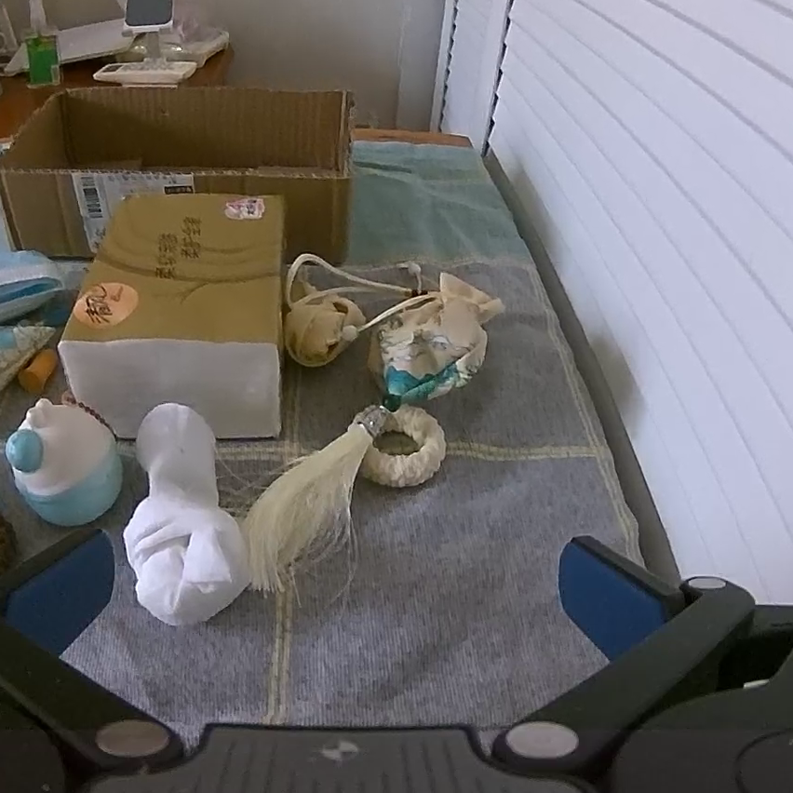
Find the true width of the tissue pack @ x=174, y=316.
0.092 meters
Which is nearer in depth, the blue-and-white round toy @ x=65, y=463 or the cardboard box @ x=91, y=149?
The blue-and-white round toy
